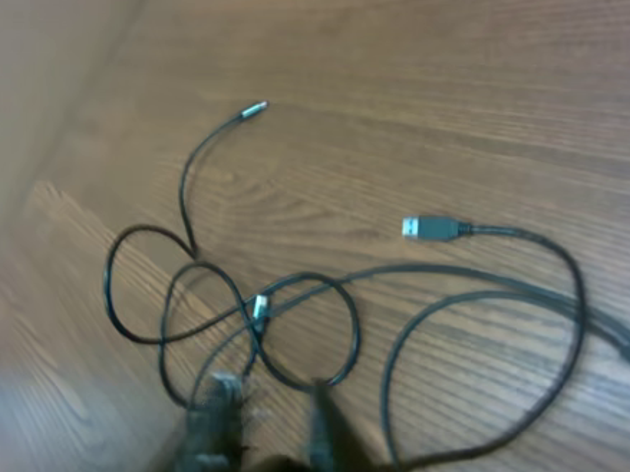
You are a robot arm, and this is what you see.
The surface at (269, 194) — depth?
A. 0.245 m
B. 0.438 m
B.
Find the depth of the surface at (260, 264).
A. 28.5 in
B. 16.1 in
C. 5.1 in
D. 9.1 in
B.
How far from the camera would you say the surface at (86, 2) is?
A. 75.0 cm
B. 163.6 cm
A.
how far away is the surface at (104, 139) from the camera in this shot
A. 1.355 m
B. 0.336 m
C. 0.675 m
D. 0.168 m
C.
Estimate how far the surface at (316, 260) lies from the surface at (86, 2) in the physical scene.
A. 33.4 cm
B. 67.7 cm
B.
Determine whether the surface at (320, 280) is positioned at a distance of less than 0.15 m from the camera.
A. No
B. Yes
A.
